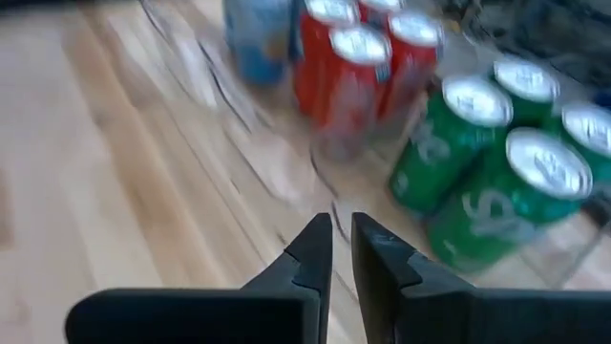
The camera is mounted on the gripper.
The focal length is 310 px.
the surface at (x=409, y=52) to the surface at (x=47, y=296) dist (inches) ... 14
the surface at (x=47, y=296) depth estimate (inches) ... 9
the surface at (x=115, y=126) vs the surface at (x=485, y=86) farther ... surface at (x=115, y=126)
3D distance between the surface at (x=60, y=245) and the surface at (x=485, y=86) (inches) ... 14
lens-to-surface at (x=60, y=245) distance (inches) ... 10
